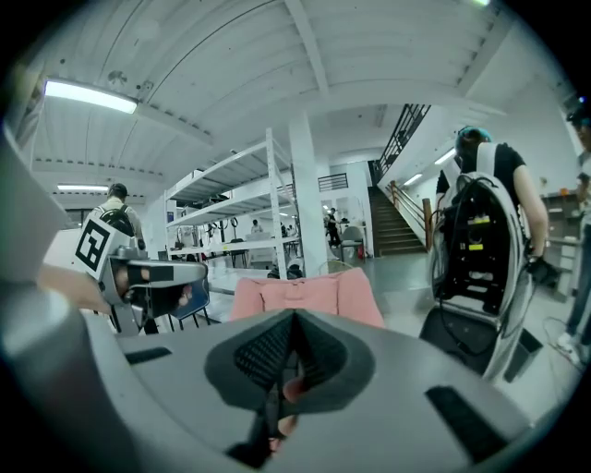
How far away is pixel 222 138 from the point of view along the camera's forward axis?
1.853m

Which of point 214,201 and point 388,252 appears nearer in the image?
point 214,201

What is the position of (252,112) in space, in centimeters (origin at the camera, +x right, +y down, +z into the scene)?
(-63.5, -185.1, 159.9)

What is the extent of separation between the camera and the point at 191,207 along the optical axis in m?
1.756

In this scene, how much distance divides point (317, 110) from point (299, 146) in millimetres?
642

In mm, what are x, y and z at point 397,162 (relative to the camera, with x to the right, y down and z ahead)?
(3096, -2292, 3376)

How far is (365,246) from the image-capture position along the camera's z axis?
315.0 centimetres

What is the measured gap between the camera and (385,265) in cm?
232.0

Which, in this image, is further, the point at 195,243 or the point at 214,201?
the point at 195,243

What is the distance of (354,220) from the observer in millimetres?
3665

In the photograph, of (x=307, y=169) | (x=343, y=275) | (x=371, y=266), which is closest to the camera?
(x=343, y=275)

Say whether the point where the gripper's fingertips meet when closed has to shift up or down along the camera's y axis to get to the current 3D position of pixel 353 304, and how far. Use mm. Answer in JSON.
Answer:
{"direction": "down", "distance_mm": 234}

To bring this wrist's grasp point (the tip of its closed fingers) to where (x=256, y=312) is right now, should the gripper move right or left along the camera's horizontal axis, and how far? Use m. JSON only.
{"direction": "left", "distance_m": 0.179}

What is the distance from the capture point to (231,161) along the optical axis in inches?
46.21

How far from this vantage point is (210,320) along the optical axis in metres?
1.446

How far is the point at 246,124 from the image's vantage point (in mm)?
1687

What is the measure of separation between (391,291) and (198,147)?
3.787 metres

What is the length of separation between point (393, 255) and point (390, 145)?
13.789ft

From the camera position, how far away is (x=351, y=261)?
9.707 feet

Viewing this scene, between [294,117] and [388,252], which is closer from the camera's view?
[294,117]

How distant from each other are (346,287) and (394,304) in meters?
1.331

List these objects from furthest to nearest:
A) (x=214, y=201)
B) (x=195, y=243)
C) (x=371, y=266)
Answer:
(x=195, y=243) → (x=371, y=266) → (x=214, y=201)

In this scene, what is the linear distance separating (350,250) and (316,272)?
2359 millimetres

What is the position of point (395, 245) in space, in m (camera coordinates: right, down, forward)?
(2.503, 0.194, 3.050)

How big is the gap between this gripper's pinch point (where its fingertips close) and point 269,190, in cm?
106.7

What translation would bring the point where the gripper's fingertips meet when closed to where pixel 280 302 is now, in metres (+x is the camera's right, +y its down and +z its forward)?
(-0.065, 0.254, 0.514)

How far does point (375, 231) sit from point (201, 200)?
3872 mm
